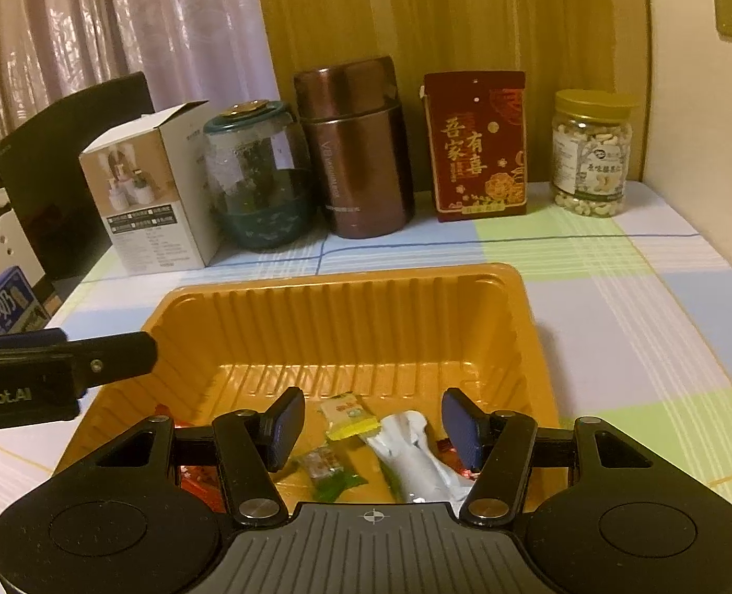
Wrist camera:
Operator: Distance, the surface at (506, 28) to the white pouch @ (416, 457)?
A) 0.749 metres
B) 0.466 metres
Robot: B) 0.466 metres
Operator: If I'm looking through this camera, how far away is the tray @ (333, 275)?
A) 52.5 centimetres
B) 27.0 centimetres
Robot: B) 27.0 centimetres
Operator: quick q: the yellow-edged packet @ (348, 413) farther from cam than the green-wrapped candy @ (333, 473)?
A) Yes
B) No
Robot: A) Yes
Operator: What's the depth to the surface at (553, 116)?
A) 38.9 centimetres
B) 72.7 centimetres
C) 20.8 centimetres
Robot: A) 38.9 centimetres
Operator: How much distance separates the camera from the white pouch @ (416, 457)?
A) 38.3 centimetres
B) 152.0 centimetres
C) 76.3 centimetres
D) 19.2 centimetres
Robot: D) 19.2 centimetres
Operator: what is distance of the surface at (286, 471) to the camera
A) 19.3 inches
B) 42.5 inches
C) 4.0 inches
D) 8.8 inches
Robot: D) 8.8 inches
